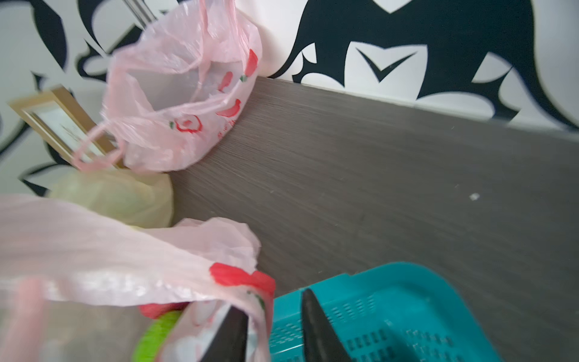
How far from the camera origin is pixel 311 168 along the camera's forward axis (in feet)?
1.102

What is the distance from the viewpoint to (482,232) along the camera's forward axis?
0.229 metres

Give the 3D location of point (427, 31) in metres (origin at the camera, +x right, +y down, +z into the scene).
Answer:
(0.183, -0.176, 0.255)

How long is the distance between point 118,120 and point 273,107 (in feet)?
0.883

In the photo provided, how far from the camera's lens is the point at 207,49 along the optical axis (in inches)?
17.20

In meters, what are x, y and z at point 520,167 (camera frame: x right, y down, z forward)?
(0.288, -0.016, 0.244)

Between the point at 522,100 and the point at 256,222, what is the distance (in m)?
0.386

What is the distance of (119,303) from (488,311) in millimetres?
312

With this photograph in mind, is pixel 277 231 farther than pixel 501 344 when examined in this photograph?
Yes

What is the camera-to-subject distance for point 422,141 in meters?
0.297

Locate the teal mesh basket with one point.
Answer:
[407,297]

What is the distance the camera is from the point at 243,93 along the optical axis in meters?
0.392

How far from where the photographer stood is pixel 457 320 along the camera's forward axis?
133 millimetres

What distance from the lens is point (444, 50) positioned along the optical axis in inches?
10.22

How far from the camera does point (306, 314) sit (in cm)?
7.8

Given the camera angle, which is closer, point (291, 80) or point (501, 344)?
point (501, 344)

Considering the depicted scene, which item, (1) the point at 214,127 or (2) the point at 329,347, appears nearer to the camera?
(2) the point at 329,347

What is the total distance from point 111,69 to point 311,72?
357 millimetres
